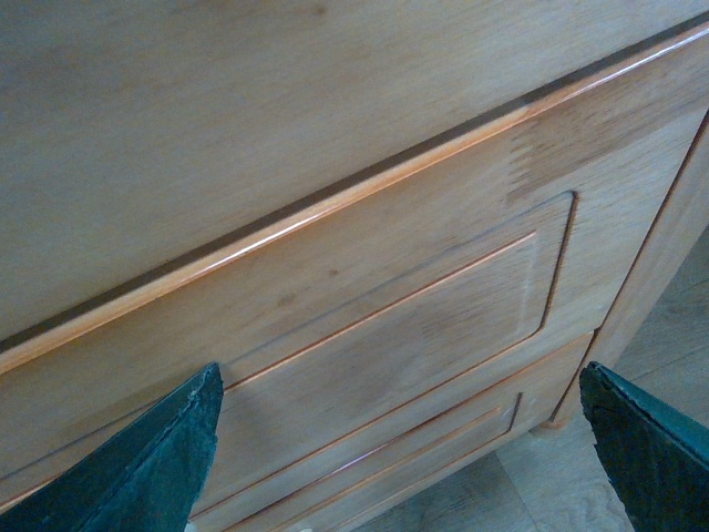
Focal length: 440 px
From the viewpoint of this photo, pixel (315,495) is 20.3 cm away.
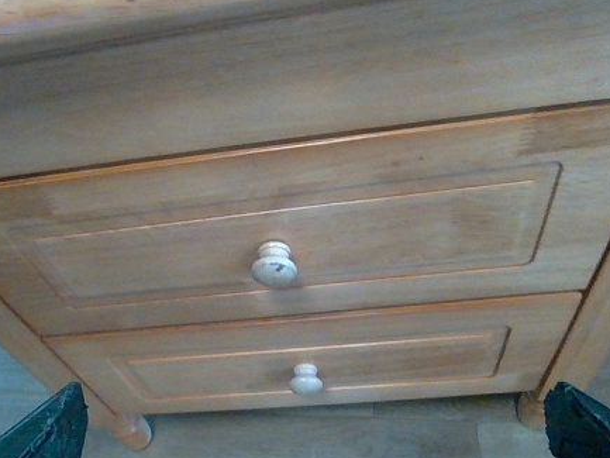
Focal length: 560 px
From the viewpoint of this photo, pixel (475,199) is 29.0 cm away.
